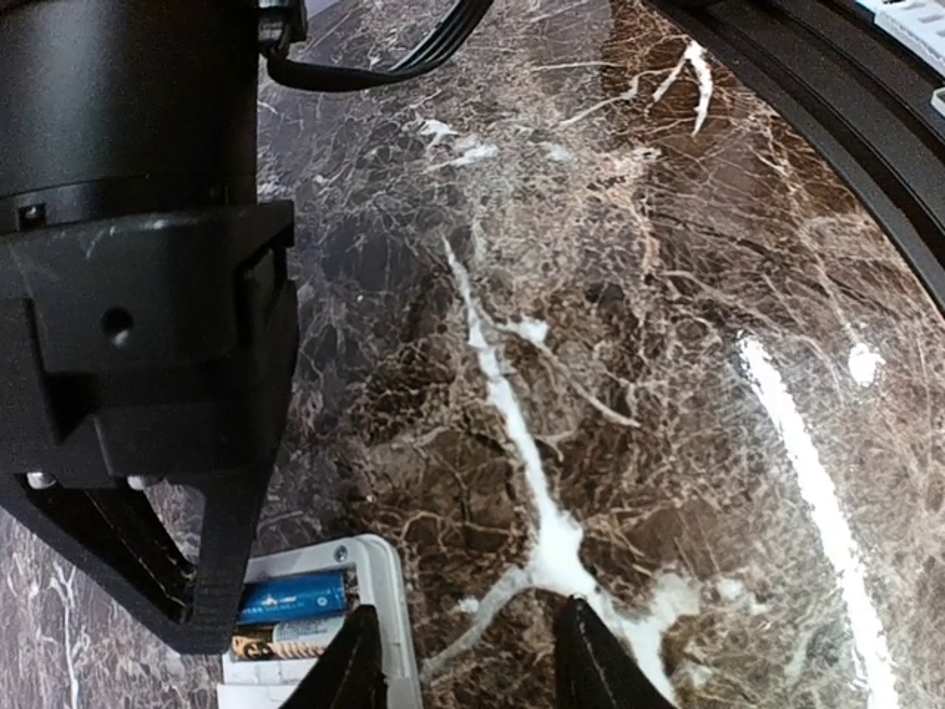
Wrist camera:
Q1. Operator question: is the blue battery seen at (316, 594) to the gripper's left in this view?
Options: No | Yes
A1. Yes

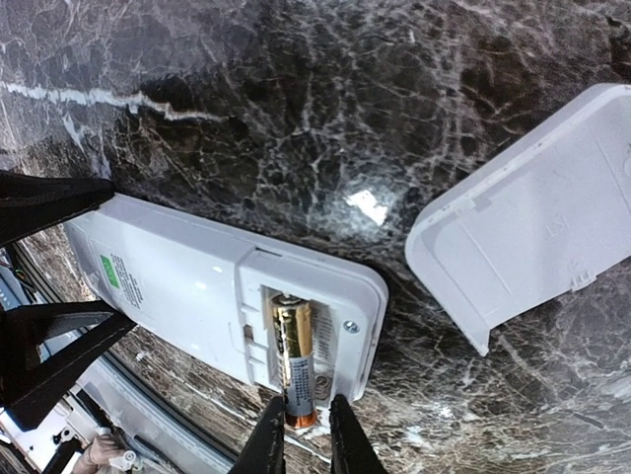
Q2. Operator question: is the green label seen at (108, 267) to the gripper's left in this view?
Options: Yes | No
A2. Yes

